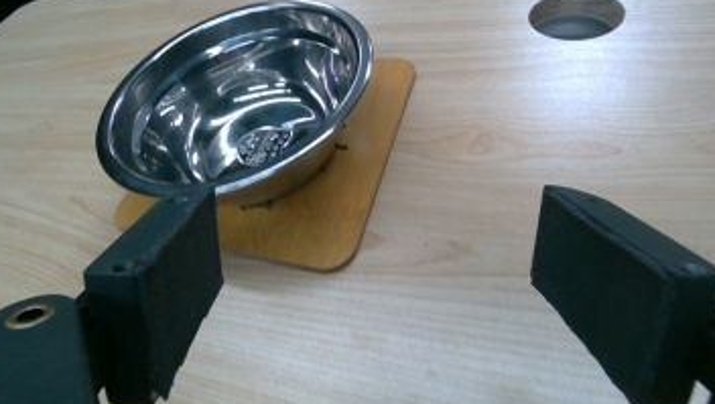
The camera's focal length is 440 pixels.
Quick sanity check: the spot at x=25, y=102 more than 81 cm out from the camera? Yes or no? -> no
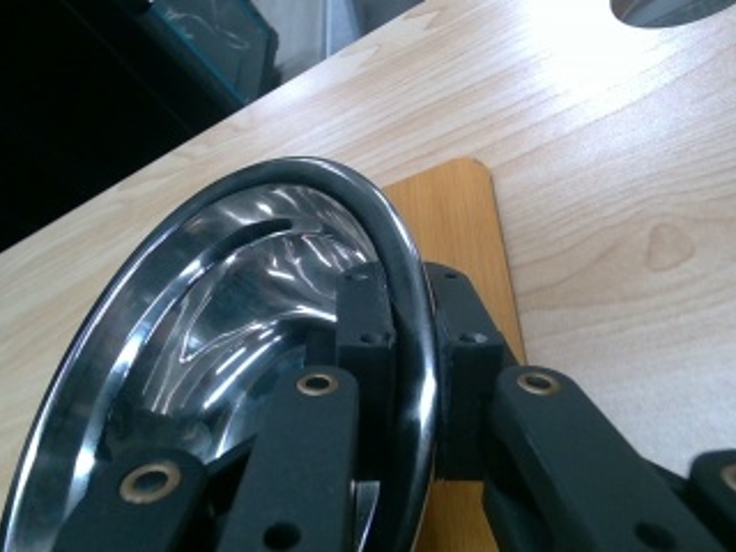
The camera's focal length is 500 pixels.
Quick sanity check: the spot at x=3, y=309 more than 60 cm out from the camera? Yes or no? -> no
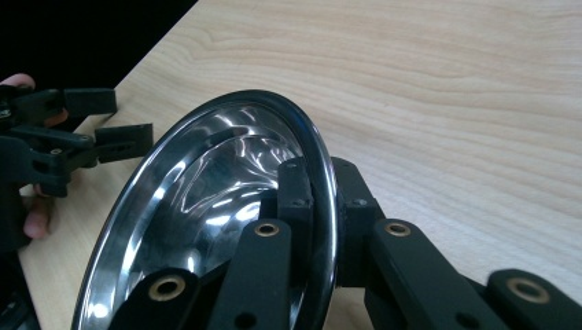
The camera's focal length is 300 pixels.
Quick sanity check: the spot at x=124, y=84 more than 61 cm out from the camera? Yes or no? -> no
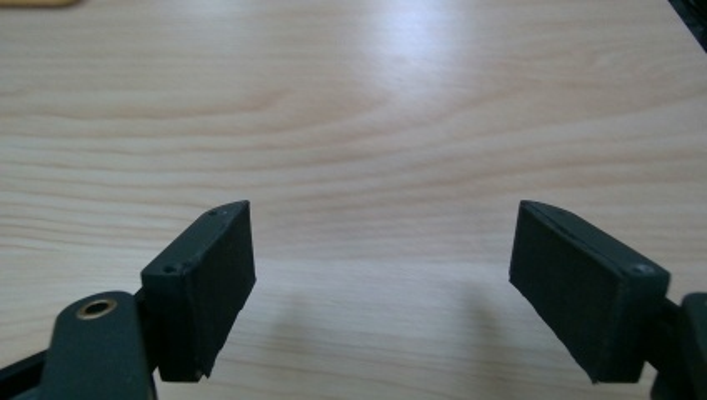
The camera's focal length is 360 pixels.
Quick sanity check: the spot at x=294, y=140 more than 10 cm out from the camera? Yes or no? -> yes
